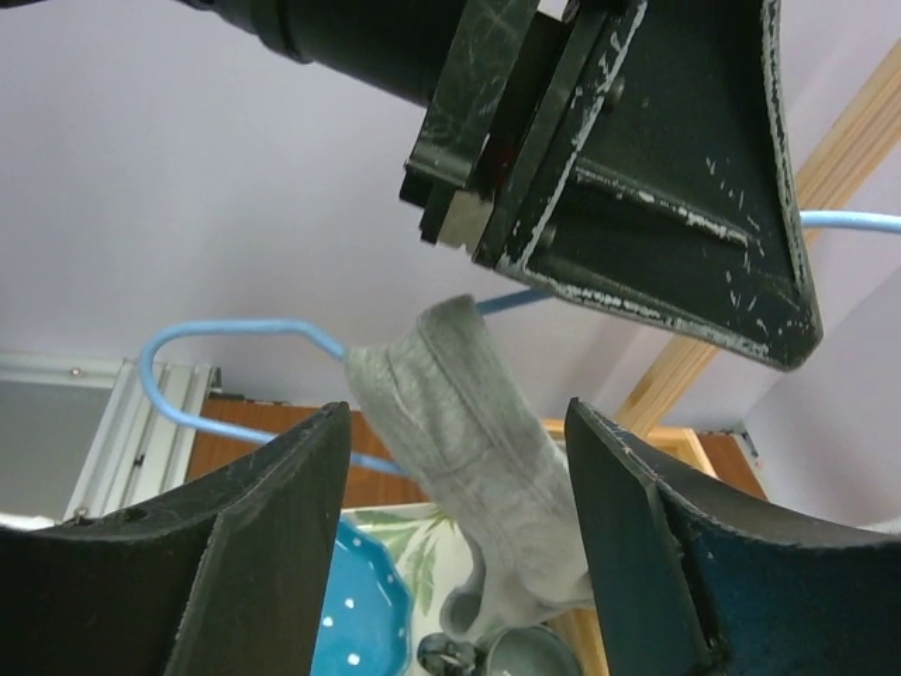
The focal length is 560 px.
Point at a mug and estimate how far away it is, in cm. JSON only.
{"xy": [532, 651], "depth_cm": 42.9}
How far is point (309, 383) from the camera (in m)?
0.66
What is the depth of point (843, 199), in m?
0.43
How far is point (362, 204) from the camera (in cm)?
49.9
